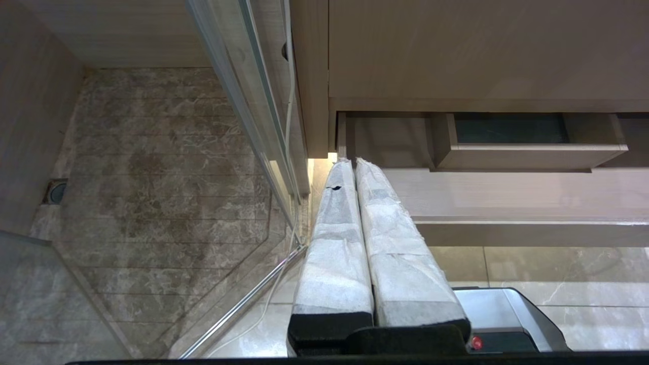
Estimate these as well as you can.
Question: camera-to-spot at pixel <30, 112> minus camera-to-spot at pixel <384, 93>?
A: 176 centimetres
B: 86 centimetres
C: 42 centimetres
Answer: C

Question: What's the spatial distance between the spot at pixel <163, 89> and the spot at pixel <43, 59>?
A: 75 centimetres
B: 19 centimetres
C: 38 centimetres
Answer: C

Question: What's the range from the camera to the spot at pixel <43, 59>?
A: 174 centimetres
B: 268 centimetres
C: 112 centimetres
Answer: C

